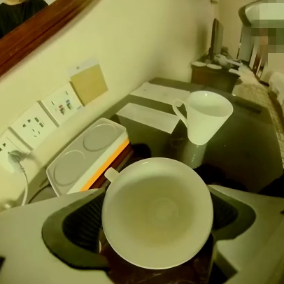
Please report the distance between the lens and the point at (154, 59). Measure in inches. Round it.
Close to 17 in.
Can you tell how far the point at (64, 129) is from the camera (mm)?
Approximately 276 mm.
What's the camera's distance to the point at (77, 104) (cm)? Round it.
Depth: 28 cm.
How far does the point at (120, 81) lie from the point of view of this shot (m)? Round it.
Maybe 0.36 m.
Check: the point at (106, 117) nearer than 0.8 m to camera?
yes
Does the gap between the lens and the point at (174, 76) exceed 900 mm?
no
